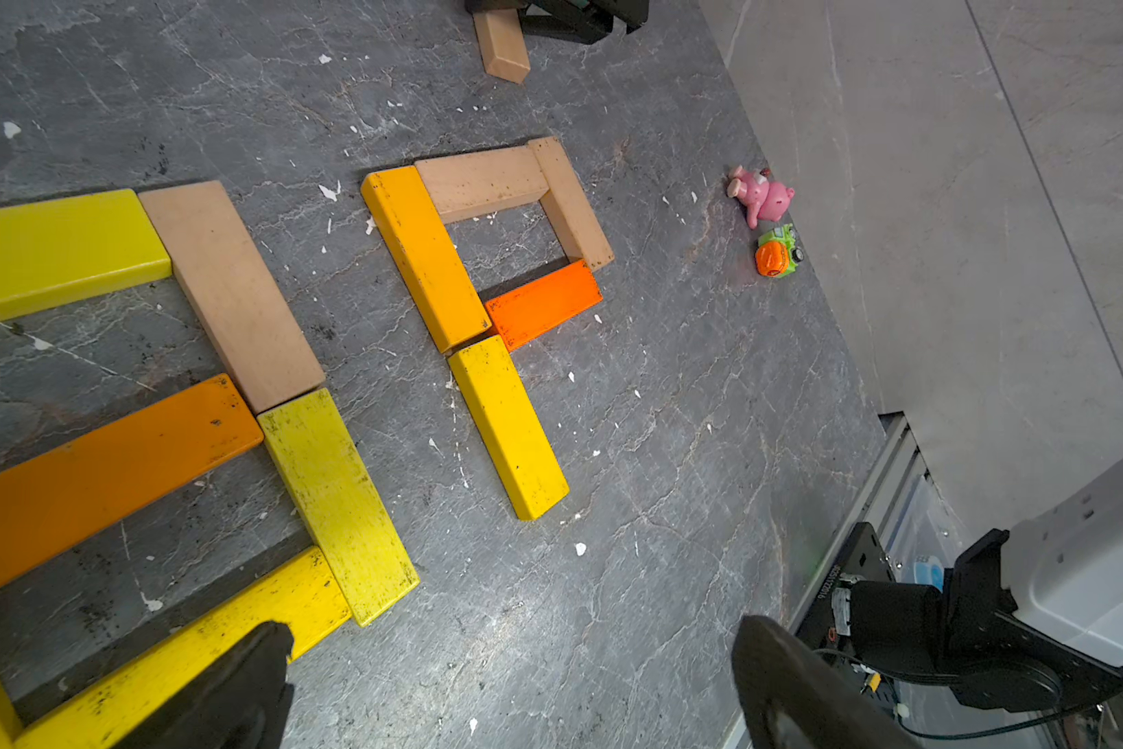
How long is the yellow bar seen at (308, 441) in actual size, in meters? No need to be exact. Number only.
0.09
